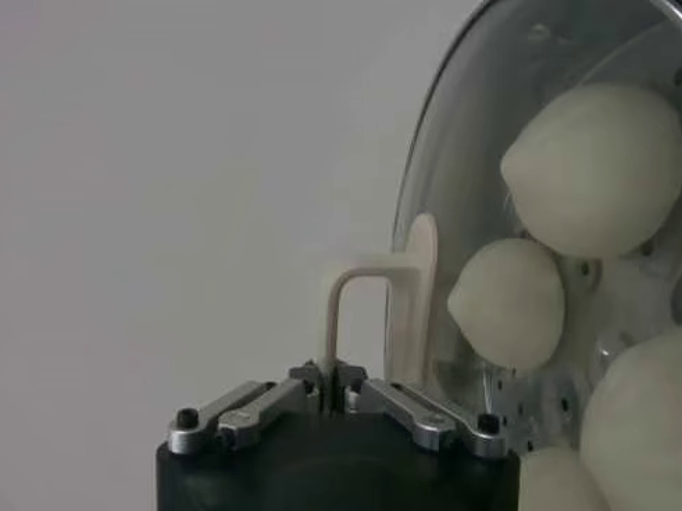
At what distance from the camera does point (343, 183) appear?
A. 48.7 cm B. 105.4 cm
A
Quick one: depth of point (192, 60)?
A. 44.1 cm B. 24.5 cm C. 13.7 cm D. 79.3 cm
A
Distance, point (250, 74) to point (159, 28)?
A. 9.7 cm B. 1.7 cm C. 5.4 cm D. 3.0 cm
A
is the camera less than 68 cm away from point (159, 28)
A. Yes B. No
A
